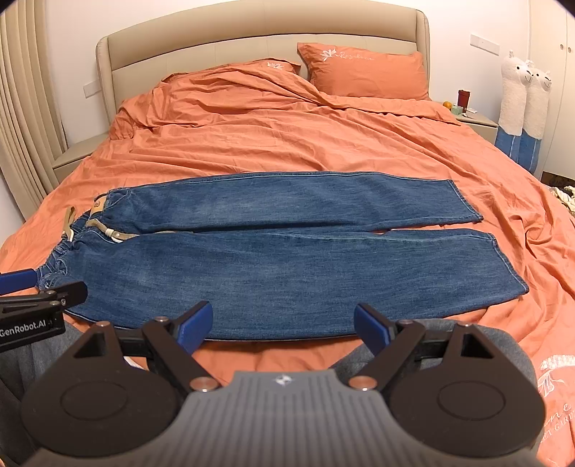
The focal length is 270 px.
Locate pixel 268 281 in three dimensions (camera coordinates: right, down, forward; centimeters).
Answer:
(-2.8, 7.2, 40.3)

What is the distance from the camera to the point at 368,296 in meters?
0.371

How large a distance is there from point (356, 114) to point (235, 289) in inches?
34.74

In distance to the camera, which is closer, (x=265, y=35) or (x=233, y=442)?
(x=233, y=442)

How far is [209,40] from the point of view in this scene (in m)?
1.152

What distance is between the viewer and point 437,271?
38.5cm

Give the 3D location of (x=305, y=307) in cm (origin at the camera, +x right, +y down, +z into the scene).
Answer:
(2.5, 10.4, 36.8)

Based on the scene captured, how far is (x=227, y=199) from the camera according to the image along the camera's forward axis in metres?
0.584

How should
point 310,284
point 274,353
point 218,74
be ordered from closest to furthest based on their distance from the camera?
point 274,353
point 310,284
point 218,74

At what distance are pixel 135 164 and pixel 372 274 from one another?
2.365ft

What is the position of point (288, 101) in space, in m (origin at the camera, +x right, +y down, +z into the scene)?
(0.004, -0.563, 1.045)

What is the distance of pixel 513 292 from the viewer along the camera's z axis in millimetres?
330

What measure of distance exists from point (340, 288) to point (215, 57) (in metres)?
1.393

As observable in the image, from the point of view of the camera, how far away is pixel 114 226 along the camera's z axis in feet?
1.638

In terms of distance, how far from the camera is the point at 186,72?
1163 millimetres

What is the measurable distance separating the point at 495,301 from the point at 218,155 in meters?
0.761

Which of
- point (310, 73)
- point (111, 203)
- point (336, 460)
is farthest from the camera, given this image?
point (310, 73)

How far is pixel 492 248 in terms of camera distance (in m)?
0.416

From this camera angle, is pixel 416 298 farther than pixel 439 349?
Yes

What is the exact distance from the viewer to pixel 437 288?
358 millimetres

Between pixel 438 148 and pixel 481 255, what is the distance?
17.32 inches

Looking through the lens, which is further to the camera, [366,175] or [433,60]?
[433,60]

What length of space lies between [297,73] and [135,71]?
935 millimetres
